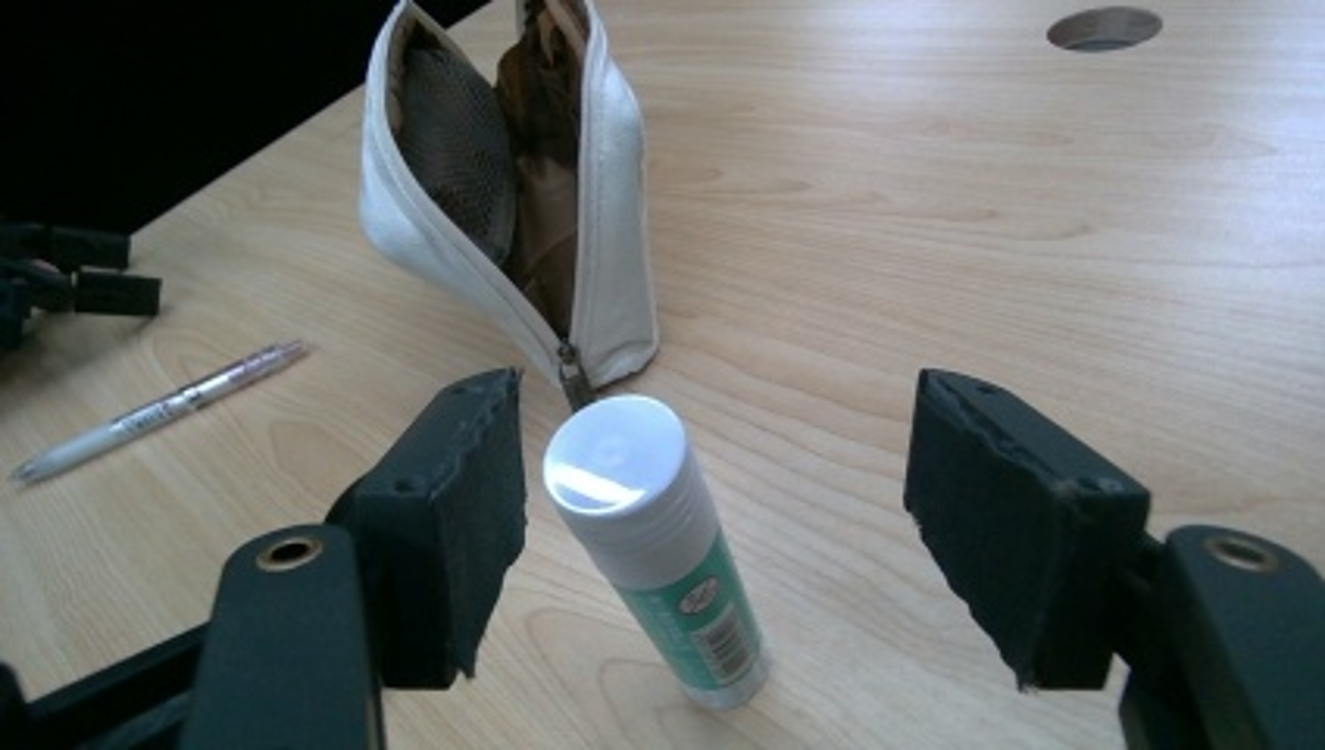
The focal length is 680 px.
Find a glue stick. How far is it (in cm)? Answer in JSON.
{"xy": [623, 476], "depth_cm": 11.1}
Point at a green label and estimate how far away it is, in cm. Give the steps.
Position in the image: (692, 614)
Edges: (656, 647), (746, 596)
Size in the image = sqrt((746 - 656)^2 + (647 - 596)^2) = 103 px
True size ≈ 2.2 cm
Depth = focal length * true size / size in the image = 680 * 2.2 / 103 = 14.5 cm
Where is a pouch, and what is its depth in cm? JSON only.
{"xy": [504, 164], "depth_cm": 30.2}
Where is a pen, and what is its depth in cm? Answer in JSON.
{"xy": [264, 364], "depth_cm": 32.7}
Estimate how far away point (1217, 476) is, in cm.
17.9
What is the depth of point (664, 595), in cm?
12.6
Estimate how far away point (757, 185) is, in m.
0.330
